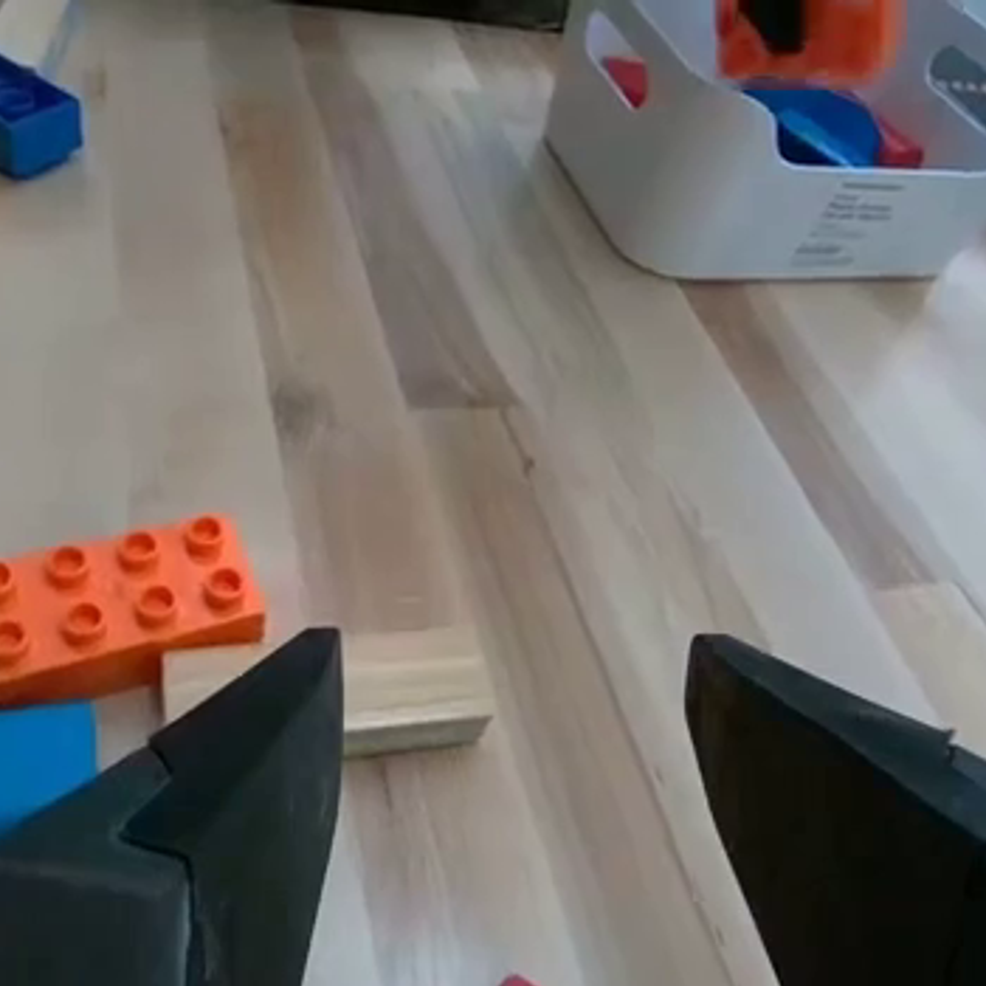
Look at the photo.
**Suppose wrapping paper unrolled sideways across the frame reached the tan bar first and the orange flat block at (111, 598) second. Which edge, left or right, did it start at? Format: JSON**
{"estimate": "right"}

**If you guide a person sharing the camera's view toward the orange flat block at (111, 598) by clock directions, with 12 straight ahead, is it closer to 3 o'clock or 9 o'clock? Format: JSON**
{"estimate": "9 o'clock"}

